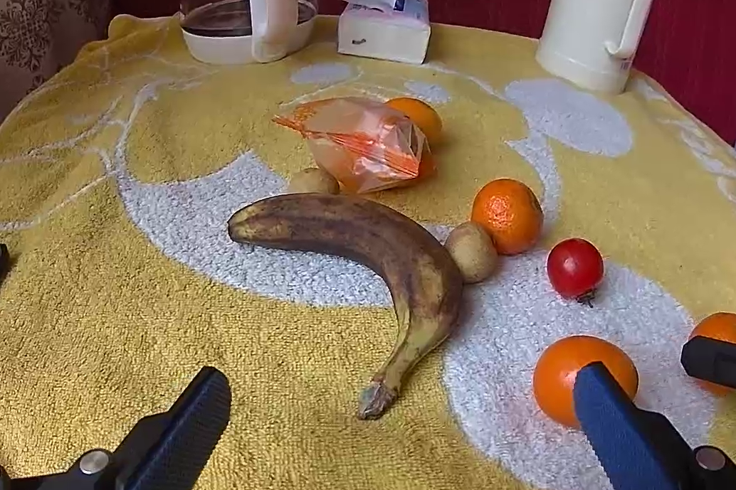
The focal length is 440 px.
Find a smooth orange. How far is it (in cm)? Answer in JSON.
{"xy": [506, 207], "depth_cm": 21.3}
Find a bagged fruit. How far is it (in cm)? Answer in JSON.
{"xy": [364, 142], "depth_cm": 21.1}
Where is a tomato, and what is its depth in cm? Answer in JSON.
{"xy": [574, 261], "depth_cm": 19.9}
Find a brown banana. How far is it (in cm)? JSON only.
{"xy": [360, 229], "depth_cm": 19.8}
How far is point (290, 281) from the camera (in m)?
0.20
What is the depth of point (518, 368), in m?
0.18
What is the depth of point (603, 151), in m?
0.34
